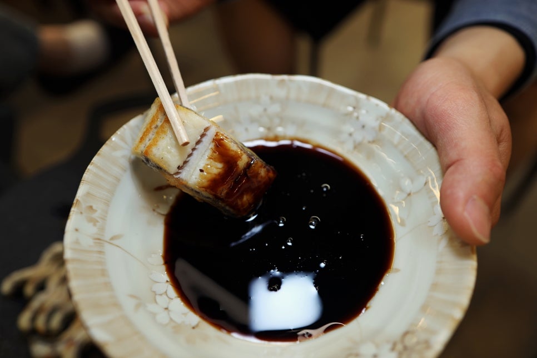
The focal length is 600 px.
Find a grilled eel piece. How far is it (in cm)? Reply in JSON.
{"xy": [204, 161], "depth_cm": 21.4}
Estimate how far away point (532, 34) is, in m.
0.273
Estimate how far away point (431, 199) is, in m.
0.213
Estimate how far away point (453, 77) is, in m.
0.235
